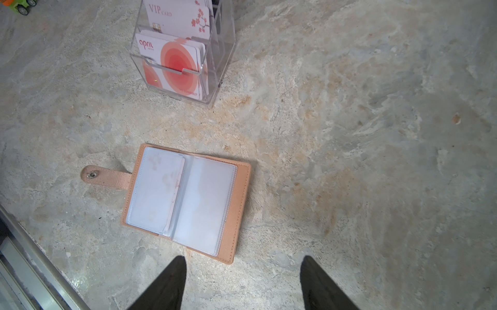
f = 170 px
the tan strap at x=95, y=175 distance along gripper axis	5.5 inches
gripper-frame in-plane fingertip move to the faint pink-patterned card at x=180, y=20	2.8 inches to the left; 5.4 inches up
the tan card holder at x=199, y=184 lateral displacement from the fingertips	2.1 inches to the left
fingertip plane to the tan card holder at x=199, y=184	4.6 inches
the tan strap at x=95, y=175 left or right of hand	left
